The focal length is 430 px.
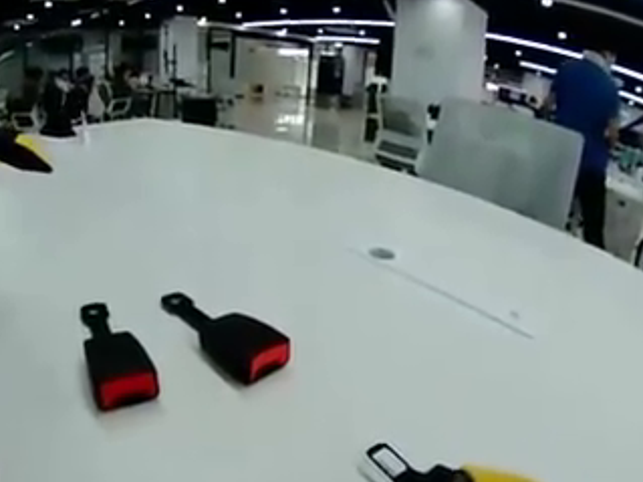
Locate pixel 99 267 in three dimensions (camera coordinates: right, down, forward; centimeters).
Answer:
(-26.5, 2.9, 46.2)

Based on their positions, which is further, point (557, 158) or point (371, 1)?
point (371, 1)

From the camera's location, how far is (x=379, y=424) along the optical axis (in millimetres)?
309

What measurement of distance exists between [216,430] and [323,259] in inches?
13.15

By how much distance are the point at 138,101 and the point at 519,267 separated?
5.742 metres

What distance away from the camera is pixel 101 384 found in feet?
0.837

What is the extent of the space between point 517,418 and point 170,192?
688 millimetres

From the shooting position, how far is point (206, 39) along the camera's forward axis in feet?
19.496

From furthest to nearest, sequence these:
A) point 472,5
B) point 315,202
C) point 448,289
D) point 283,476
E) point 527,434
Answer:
point 472,5 → point 315,202 → point 448,289 → point 527,434 → point 283,476

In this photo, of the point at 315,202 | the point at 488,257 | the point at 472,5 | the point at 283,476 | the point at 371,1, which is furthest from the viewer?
the point at 371,1

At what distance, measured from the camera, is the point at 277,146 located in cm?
137.6

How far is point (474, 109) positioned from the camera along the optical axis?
1150 millimetres

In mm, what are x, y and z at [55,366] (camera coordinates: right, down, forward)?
(-218, 103, 292)

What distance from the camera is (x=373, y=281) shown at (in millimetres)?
542

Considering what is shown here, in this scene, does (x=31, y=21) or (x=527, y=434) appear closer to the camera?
(x=527, y=434)

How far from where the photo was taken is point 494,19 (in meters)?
5.431

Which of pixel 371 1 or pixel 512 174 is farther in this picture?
pixel 371 1

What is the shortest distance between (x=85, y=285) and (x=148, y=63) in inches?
256.20

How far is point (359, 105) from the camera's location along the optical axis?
19.908 feet

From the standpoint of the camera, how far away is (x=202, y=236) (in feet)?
1.943

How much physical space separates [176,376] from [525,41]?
6945 mm

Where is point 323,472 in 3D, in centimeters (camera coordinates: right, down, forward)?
(0.8, 15.2, 25.5)

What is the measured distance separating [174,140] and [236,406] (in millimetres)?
1211
